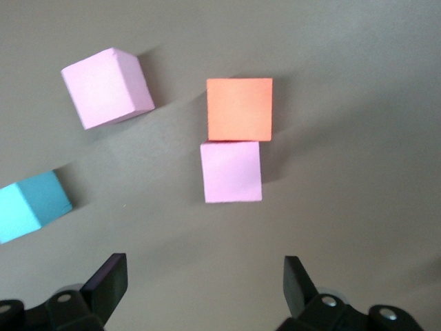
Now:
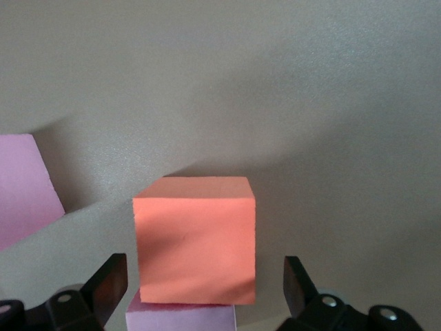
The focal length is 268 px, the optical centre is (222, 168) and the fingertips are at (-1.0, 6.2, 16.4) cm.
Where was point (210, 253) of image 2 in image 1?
[246, 110]
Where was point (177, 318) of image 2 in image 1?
[228, 148]
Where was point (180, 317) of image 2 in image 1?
[230, 148]
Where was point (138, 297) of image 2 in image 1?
[207, 138]
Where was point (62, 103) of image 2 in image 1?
[157, 36]
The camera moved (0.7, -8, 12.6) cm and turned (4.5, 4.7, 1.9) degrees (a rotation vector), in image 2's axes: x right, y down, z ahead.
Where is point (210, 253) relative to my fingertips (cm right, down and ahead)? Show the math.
Same point in image 1: (246, 110)
Lens distortion: small
Without the rotation = (246, 110) rotated by (-4.5, -4.7, -1.9) degrees = (222, 132)
Shift in y = 132 - 253 = -121 px
Pixels from centre = 132 - 168 = -36 px
Depth = (focal length * move down - pixels from centre * move ahead) / shift = (268 * (-8) - (-36) * 12.6) / (-121) = (-2144 - (-453.6)) / (-121) = -1690.4 / (-121) = 14.0 cm
Right of the camera = (x - centre x) * depth / focal length = (210 - 222) * 14.0 / 268 = -0.6 cm
Down from the camera = (y - centre y) * depth / focal length = (253 - 168) * 14.0 / 268 = 4.4 cm
Offset = (right, down, depth) - fingertips = (-0.6, 4.4, 14.0) - (-1.0, 6.2, 16.4) = (0.4, -1.8, -2.4) cm
Would closing now pinch that exact spot? no
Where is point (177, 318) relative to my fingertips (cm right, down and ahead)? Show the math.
Same point in image 1: (228, 148)
Lens distortion: small
Without the rotation = (228, 148) rotated by (-4.5, -4.7, -1.9) degrees = (206, 169)
Shift in y = 169 - 318 = -149 px
Pixels from centre = 169 - 168 = 1 px
Depth = (focal length * move down - pixels from centre * move ahead) / shift = (268 * (-8) - 1 * 12.6) / (-149) = (-2144 - 12.6) / (-149) = -2156.6 / (-149) = 14.5 cm
Right of the camera = (x - centre x) * depth / focal length = (177 - 222) * 14.5 / 268 = -2.4 cm
Down from the camera = (y - centre y) * depth / focal length = (318 - 168) * 14.5 / 268 = 8.1 cm
Offset = (right, down, depth) - fingertips = (-2.4, 8.1, 14.5) - (-1.0, 6.2, 16.4) = (-1.4, 1.9, -1.9) cm
Would closing now pinch that exact spot? maybe
